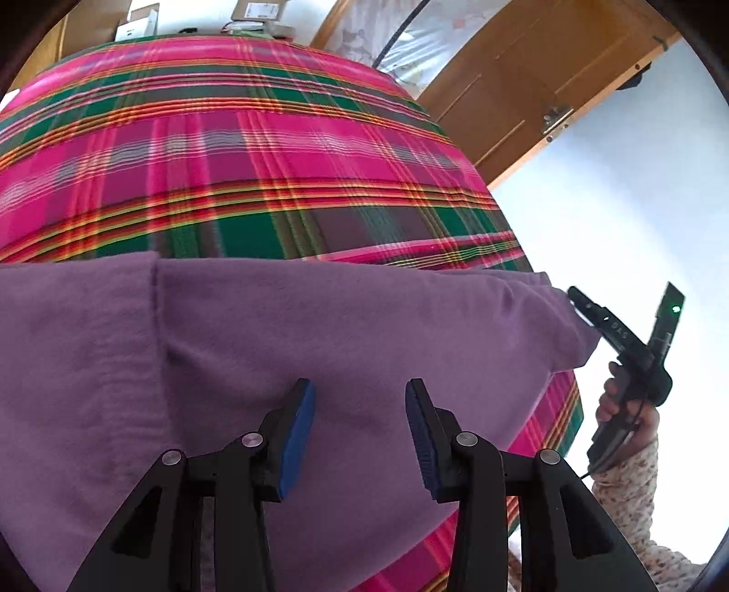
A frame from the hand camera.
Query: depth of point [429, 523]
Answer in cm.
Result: Point [429, 523] sits about 12.1 centimetres away.
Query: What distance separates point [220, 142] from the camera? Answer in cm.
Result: Estimated at 16.0 centimetres.
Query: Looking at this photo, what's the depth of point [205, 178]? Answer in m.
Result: 0.145 metres, roughly.
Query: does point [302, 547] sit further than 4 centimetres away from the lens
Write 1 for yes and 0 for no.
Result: 1
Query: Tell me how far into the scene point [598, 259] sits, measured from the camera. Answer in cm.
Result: Its depth is about 87.7 centimetres.
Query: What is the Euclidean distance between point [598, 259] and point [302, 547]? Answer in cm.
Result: Approximately 134.5 centimetres.
